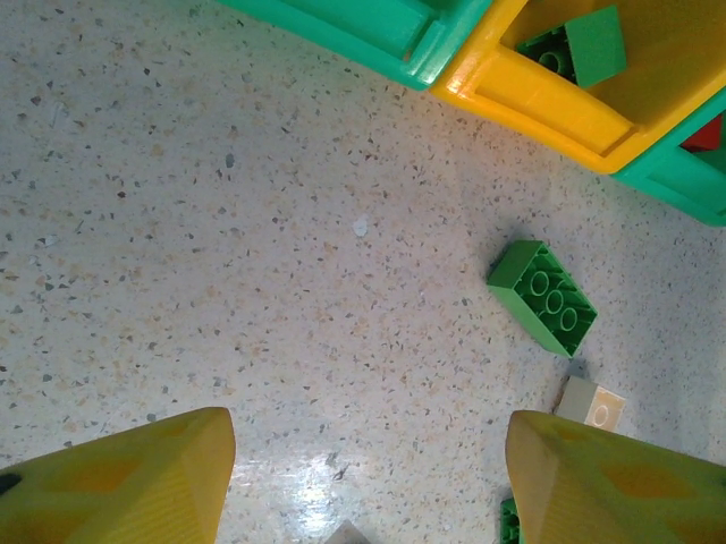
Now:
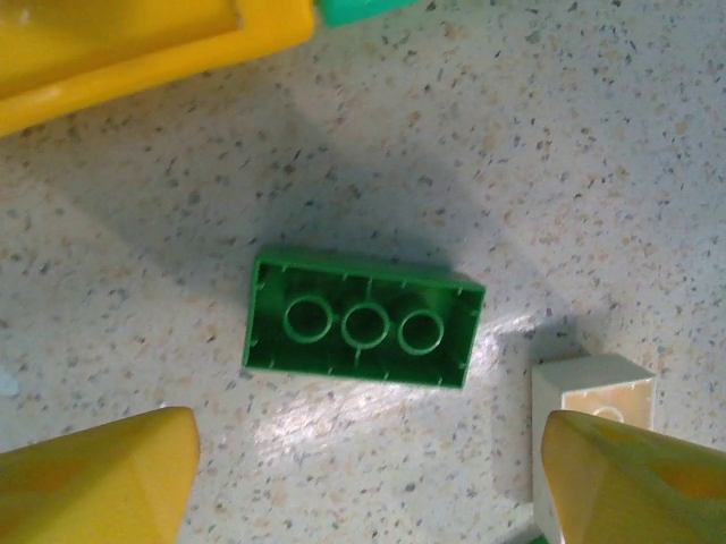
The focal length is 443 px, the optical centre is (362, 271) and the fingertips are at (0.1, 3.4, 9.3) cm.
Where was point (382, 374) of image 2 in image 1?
[550, 329]
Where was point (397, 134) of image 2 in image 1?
[572, 230]
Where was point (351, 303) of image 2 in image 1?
[555, 287]
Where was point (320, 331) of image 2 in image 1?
[539, 292]
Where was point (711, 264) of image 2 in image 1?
[635, 368]
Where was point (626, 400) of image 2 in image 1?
[612, 406]
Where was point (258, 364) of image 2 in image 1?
[517, 291]
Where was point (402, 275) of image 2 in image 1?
[579, 286]
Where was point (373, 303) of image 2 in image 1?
[561, 293]
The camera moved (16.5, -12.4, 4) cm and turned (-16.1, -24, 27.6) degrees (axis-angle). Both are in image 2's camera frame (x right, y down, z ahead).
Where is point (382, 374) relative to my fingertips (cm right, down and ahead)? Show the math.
In image 1: (550, 329)
Lens distortion: small
Without the rotation = (550, 329) rotated by (16.1, 24, -27.6) degrees = (817, 15)
Disparity in x = 817 - 382 = 435 px
Pixels from centre = 817 - 362 = 455 px
Depth = (focal length · move right - pixels from centre · move ahead) / disparity = (443 · 16.5 - 455 · 4) / 435 = (7309.5 - 1820) / 435 = 5489.5 / 435 = 12.6 cm
Right of the camera = (x - centre x) · depth / focal length = (382 - 362) · 12.6 / 443 = 0.6 cm
Down from the camera = (y - centre y) · depth / focal length = (374 - 271) · 12.6 / 443 = 2.9 cm
Offset = (right, down, depth) - fingertips = (0.6, 2.9, 12.6) - (0.1, 3.4, 9.3) = (0.5, -0.5, 3.3) cm
Between the fingers? no
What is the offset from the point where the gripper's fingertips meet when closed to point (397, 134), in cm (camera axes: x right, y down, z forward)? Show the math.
In image 1: (572, 230)
Lens distortion: small
Without the rotation = (572, 230) rotated by (16.1, 24, -27.6) degrees = (809, -151)
Disparity in x = 809 - 397 = 412 px
Pixels from centre = 809 - 362 = 447 px
Depth = (focal length · move right - pixels from centre · move ahead) / disparity = (443 · 16.5 - 447 · 4) / 412 = (7309.5 - 1788) / 412 = 5521.5 / 412 = 13.4 cm
Right of the camera = (x - centre x) · depth / focal length = (397 - 362) · 13.4 / 443 = 1.1 cm
Down from the camera = (y - centre y) · depth / focal length = (134 - 271) · 13.4 / 443 = -4.1 cm
Offset = (right, down, depth) - fingertips = (1.1, -4.1, 13.4) - (0.1, 3.4, 9.3) = (1.0, -7.5, 4.1) cm
Between the fingers? no
